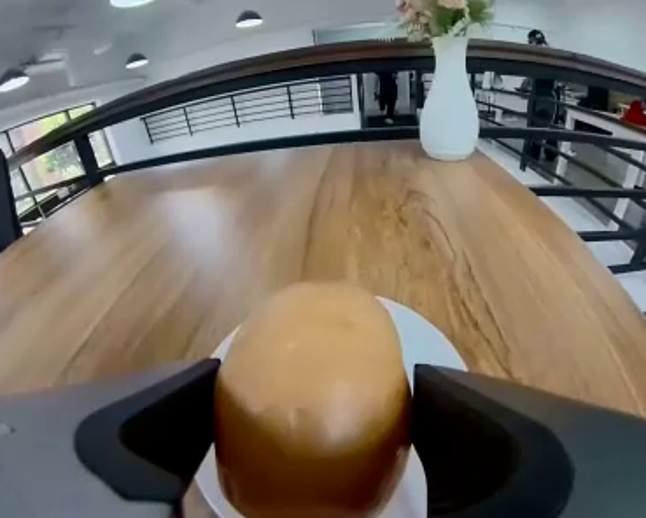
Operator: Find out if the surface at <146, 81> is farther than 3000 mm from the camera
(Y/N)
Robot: Y.
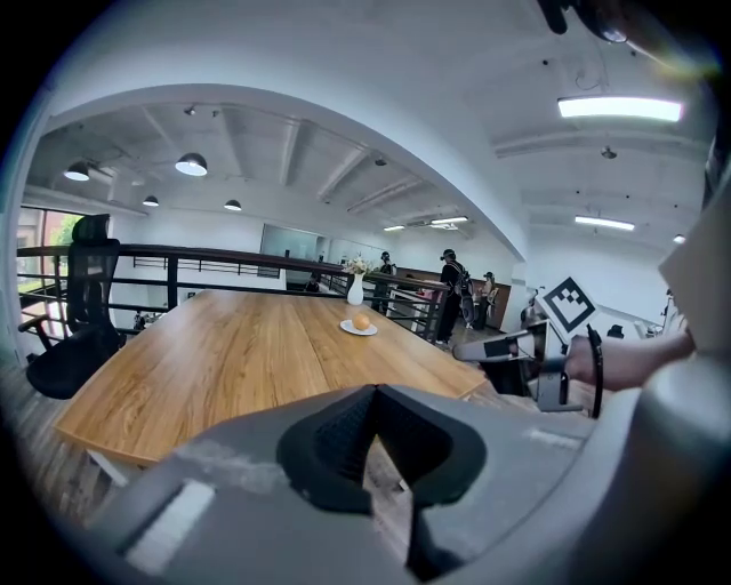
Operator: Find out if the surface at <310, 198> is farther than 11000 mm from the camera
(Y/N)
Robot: N.
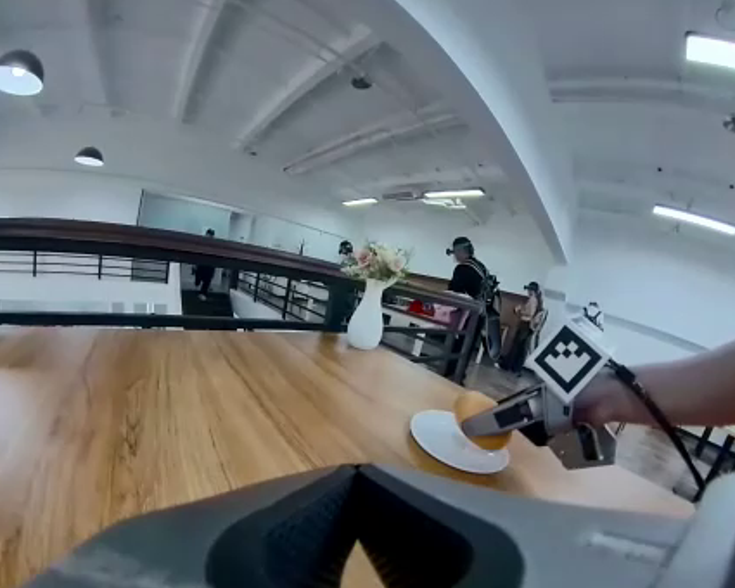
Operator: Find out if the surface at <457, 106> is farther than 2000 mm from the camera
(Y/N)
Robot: N.
